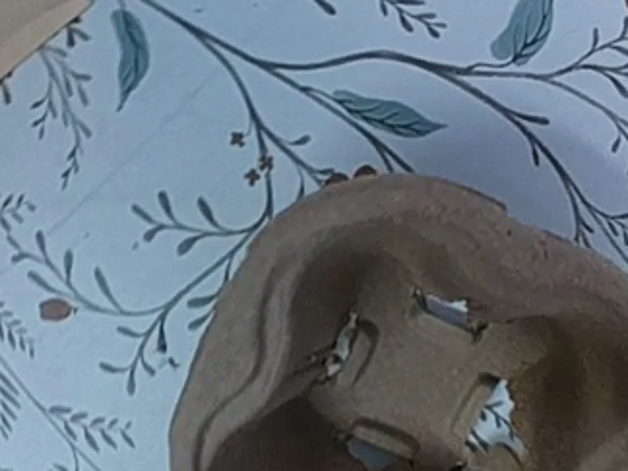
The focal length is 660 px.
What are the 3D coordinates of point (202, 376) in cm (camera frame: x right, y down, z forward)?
(-2.3, 3.0, 13.7)

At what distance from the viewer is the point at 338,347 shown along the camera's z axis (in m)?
0.18

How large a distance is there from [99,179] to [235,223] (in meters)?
0.04

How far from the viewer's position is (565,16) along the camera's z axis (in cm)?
16.3

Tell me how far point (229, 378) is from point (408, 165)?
73mm

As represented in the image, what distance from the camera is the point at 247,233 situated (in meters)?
0.18

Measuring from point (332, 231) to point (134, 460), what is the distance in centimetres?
10.7

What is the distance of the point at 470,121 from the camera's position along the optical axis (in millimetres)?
169

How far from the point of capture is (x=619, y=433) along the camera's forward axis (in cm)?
13.3

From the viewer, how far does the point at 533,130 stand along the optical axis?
16.8cm

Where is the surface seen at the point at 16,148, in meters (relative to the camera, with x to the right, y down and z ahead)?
(-0.087, -0.024, 0.179)

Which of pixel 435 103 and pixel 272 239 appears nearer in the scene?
pixel 272 239

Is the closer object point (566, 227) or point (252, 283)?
point (252, 283)

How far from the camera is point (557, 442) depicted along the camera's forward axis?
0.15m

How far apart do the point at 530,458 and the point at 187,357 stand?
0.321 ft

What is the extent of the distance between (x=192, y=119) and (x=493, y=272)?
0.09 metres

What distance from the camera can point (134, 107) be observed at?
17.5 centimetres

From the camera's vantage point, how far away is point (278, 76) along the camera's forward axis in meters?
0.17

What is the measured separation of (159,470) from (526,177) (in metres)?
0.14

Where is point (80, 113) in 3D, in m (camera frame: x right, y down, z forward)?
(-0.066, -0.033, 0.176)

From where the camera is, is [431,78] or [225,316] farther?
[431,78]
